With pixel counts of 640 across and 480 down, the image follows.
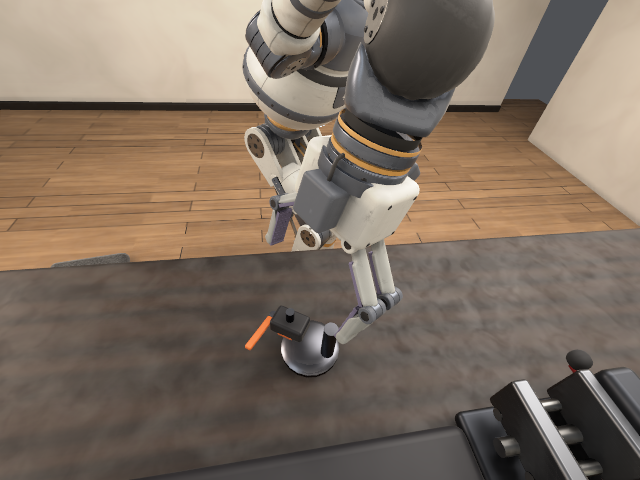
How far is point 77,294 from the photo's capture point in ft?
1.361

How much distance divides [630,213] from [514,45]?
1656 millimetres

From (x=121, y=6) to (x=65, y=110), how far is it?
931 millimetres

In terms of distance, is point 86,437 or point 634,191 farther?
point 634,191

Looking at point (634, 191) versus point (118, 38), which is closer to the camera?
point (634, 191)

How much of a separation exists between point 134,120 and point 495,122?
10.041 ft

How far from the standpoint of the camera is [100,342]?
37.1 centimetres

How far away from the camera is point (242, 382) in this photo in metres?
0.349

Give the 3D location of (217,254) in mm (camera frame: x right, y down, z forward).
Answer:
(-486, 69, 1454)

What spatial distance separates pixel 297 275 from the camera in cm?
46.3

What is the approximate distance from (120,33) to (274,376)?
2.723 m

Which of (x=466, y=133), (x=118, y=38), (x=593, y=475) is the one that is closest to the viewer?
(x=593, y=475)

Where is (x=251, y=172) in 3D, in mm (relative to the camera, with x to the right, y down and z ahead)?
(-438, -431, 1959)

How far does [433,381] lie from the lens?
0.365m

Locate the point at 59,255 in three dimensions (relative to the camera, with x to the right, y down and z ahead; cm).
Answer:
(-117.7, 7.0, 138.6)

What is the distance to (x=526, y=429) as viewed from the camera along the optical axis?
27.1 centimetres

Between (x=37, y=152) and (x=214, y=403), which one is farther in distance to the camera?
(x=37, y=152)

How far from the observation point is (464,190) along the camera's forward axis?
198.0 cm

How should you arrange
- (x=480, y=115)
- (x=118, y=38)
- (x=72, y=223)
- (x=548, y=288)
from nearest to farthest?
(x=548, y=288), (x=72, y=223), (x=118, y=38), (x=480, y=115)

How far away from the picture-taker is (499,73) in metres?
2.731

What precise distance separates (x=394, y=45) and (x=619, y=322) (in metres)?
0.534

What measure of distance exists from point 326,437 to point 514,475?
0.180 m

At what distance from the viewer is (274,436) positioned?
0.314 m
